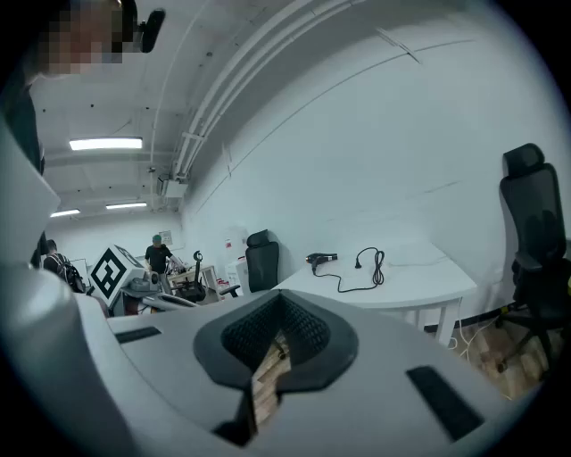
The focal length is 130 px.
Q: What's the z-distance of the dryer at (321, 260) from the camera (m)? No need to be exact. Format: JSON
A: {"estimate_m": 1.0}
Q: What is the depth value of the spot at (212, 150) (m)? No need to be exact. Format: JSON
A: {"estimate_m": 2.3}
Q: How far back from the lens is the spot at (300, 219) (m)? No need to be exact. Format: JSON
A: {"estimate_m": 1.2}
Q: If I drew a straight line from the dryer at (321, 260) to the spot at (267, 204), how long would it be (m)? No need to be exact. Format: JSON
A: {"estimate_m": 0.8}
Q: Give the 3D distance separating the spot at (198, 242) and the spot at (300, 219). Report lengths in m. No need to be exact. Format: JSON
A: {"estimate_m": 3.2}
Q: The spot at (293, 187) is how far from the spot at (180, 238) (m)? No need to be exact. Format: JSON
A: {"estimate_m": 5.3}
Q: Work out how far the spot at (180, 238) is from the camera's viewpoint. Report lengths in m. No need to be exact. Format: JSON
A: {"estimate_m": 4.5}
